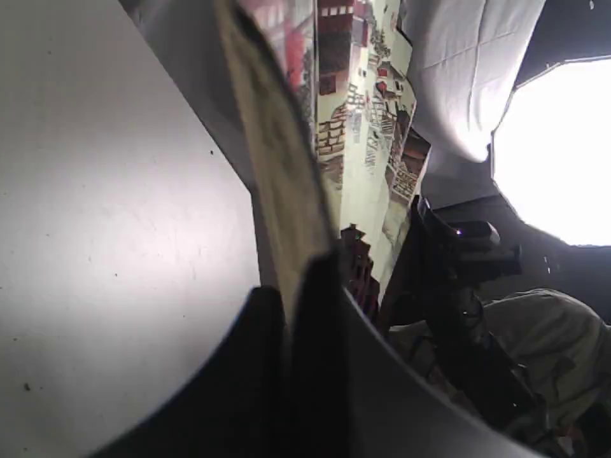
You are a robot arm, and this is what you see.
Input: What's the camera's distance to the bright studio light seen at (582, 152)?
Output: 241.3 centimetres from the camera.
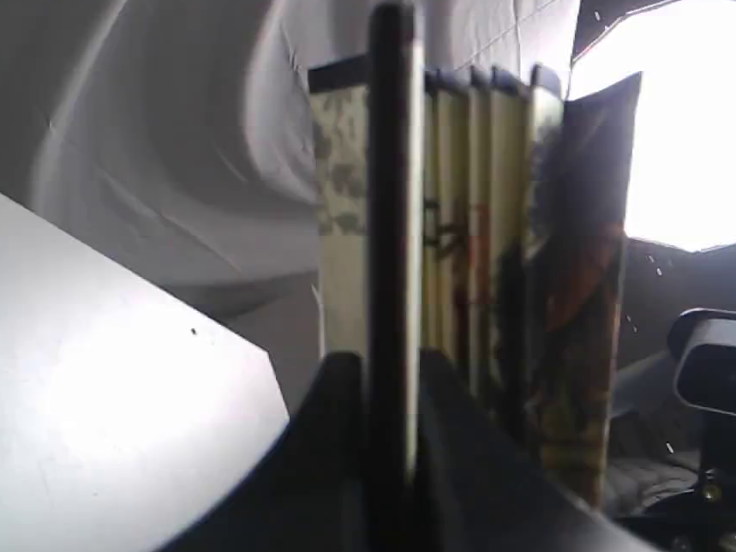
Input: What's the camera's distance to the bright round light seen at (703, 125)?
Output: 234.7 centimetres from the camera.
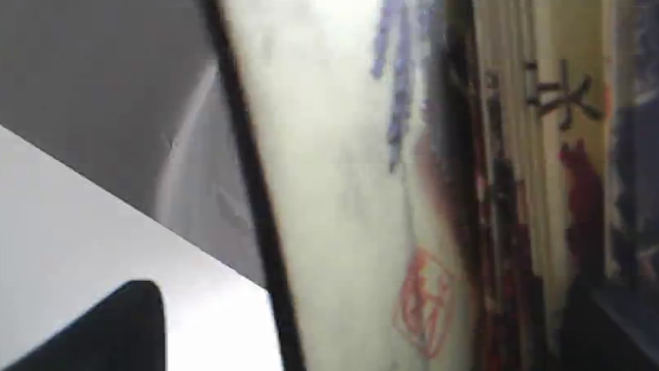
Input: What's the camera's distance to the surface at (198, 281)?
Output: 44.6 centimetres from the camera.
